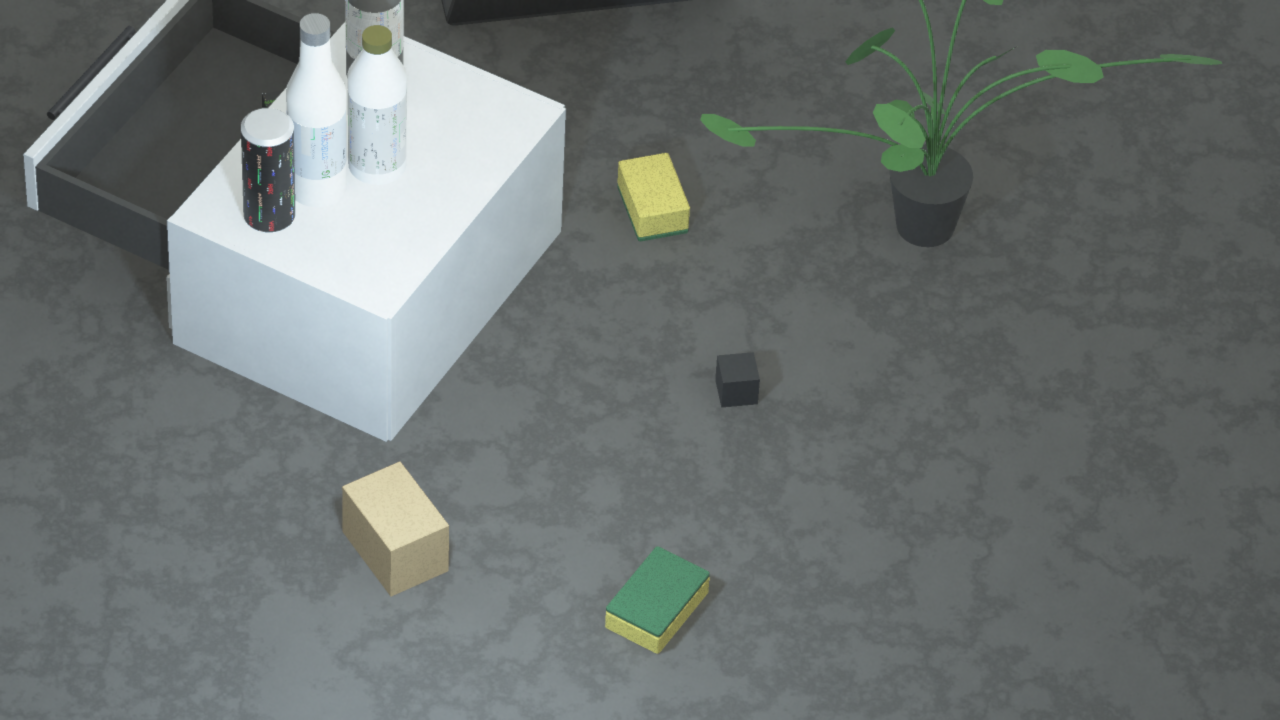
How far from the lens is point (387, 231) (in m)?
5.081

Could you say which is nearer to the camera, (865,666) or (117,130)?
(865,666)

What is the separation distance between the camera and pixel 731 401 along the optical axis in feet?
16.996

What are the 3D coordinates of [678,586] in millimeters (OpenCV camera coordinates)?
(38, 226, 4980)

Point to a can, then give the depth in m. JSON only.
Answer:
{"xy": [268, 170], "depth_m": 5.000}

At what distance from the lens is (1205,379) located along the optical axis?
523.7cm

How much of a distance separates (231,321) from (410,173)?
0.783 feet

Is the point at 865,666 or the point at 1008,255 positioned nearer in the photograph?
the point at 865,666

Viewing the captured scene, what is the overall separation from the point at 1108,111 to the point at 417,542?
3.344 ft

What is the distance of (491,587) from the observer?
501.2cm

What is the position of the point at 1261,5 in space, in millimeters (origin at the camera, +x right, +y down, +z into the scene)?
(699, -399, 5621)

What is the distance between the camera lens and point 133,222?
513.2cm

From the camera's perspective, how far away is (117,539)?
198.25 inches

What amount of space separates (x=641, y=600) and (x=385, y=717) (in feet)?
0.929

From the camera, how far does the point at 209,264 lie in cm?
509.1

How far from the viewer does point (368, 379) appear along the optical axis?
200.04 inches

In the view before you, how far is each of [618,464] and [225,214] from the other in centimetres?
47.6
